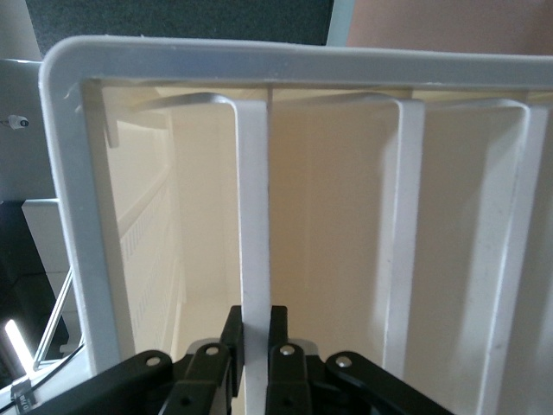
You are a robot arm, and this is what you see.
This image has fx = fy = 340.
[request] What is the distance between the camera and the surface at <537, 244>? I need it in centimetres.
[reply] Approximately 19.0 cm.
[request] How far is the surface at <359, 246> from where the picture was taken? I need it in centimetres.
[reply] Approximately 17.3 cm.
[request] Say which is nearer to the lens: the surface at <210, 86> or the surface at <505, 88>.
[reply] The surface at <210, 86>.
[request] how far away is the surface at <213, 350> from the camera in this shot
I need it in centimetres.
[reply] Approximately 12.1 cm.
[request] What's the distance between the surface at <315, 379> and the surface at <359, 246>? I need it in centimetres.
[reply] Approximately 7.8 cm.
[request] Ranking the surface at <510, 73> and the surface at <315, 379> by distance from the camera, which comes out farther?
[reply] The surface at <510, 73>.
